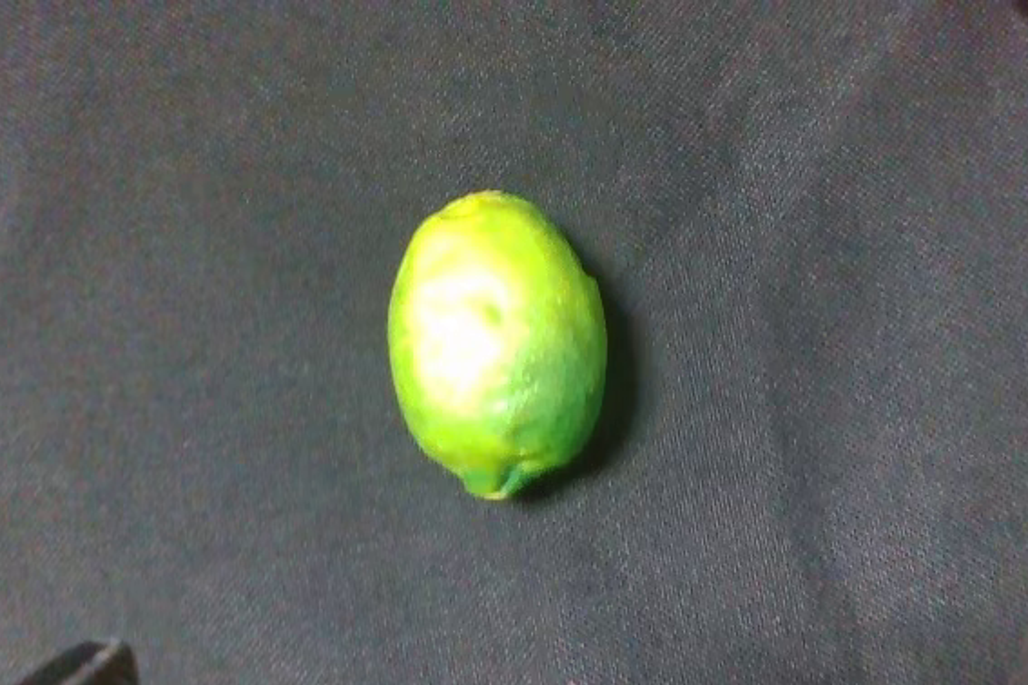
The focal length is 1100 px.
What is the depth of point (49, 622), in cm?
35.5
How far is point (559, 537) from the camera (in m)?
0.346
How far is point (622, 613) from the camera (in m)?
0.343
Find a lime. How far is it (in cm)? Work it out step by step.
Pixel: (497, 347)
Edges: (497, 191), (497, 499)
Span in the image = 499 - 191 = 308 px
True span ≈ 8.9 cm
Depth = focal length · true span / span in the image = 1100 · 8.9 / 308 = 31.8 cm
